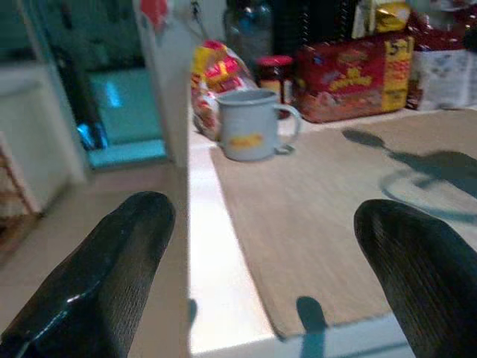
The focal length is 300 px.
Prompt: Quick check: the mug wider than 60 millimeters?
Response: Yep.

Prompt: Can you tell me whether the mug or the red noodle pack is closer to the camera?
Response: mug

